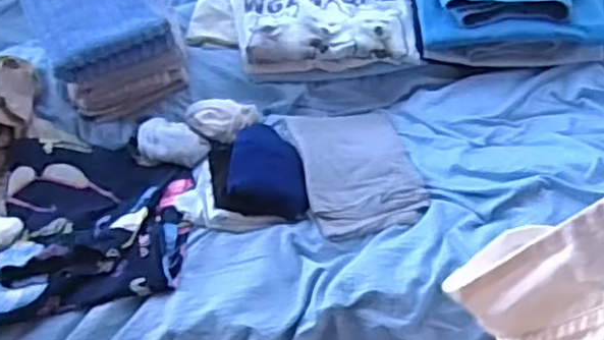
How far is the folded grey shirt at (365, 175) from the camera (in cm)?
93.2
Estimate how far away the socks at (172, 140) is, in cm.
96.0
